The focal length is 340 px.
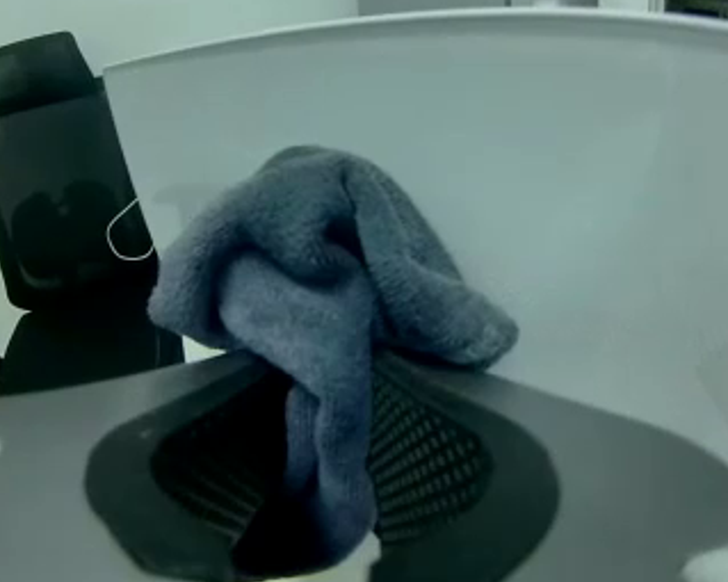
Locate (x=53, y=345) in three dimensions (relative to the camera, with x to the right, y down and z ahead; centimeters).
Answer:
(-76.9, 19.7, 71.4)

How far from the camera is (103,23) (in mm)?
573

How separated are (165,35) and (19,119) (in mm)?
463

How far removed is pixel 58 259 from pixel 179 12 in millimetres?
780

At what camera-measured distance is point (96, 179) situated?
2.398 ft

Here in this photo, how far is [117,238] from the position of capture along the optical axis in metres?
0.821

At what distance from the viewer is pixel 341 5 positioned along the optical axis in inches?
32.82

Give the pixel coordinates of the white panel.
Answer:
(706,195)

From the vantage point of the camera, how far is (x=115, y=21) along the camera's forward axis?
583 millimetres

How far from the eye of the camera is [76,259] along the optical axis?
2.600 feet

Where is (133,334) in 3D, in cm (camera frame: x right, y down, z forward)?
(-56.2, 13.8, 78.1)

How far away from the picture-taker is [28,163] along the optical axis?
2.009ft

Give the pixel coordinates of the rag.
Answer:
(316, 272)

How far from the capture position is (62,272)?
789mm
